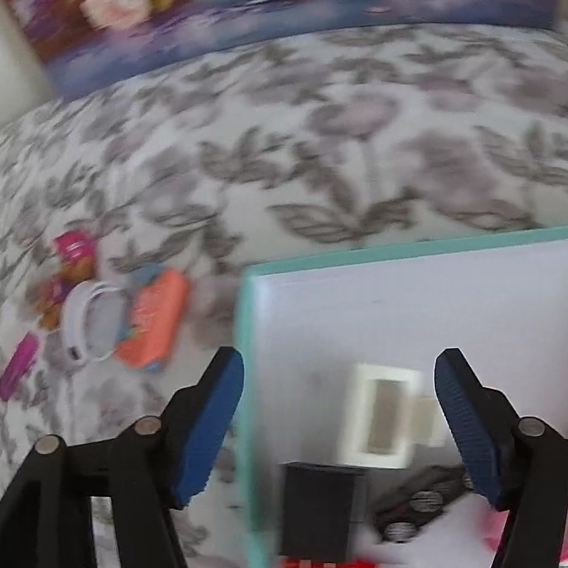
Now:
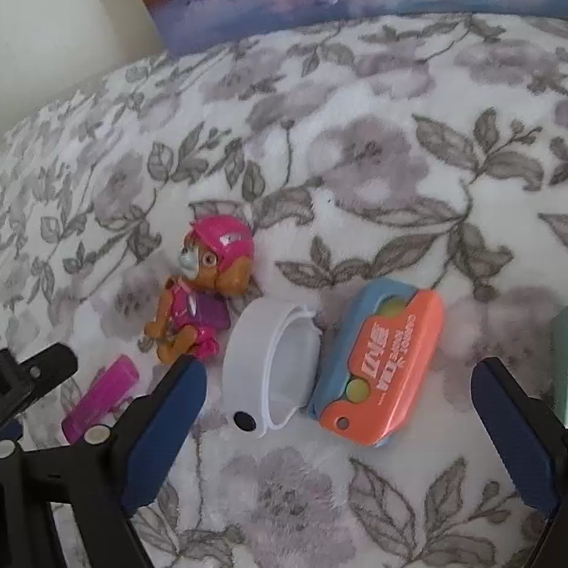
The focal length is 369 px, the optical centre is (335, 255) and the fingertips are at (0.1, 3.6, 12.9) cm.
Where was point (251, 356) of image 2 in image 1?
[72, 316]
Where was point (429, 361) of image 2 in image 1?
[174, 314]
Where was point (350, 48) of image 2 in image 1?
[174, 89]
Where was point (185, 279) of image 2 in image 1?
[54, 275]
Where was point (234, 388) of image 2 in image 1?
[65, 333]
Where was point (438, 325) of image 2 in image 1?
[180, 291]
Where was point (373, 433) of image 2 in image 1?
[139, 359]
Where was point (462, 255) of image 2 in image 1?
[208, 242]
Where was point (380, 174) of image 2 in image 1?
[169, 191]
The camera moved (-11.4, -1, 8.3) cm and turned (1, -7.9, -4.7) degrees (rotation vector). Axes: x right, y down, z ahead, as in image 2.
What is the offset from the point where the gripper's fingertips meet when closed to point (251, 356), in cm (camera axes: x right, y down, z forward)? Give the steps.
Match in image 1: (72, 316)
Lens distortion: too large to triangulate
Estimated depth: about 13.2 cm
Right of the camera: about -3.1 cm
Down from the camera: about 3.8 cm
From the fingertips = (right, down, depth) - fingertips = (-3.1, 3.8, 13.2) - (0.1, 3.6, 12.9) = (-3.2, 0.2, 0.3) cm
Would the fingertips close on that exact spot? maybe
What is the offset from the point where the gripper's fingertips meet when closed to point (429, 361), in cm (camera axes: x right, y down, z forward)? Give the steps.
Match in image 1: (174, 314)
Lens distortion: too large to triangulate
Estimated depth: about 14.5 cm
Right of the camera: about 3.9 cm
Down from the camera: about 4.4 cm
From the fingertips = (right, down, depth) - fingertips = (3.9, 4.4, 14.5) - (0.1, 3.6, 12.9) = (3.8, 0.8, 1.6) cm
Would the fingertips close on that exact spot? maybe
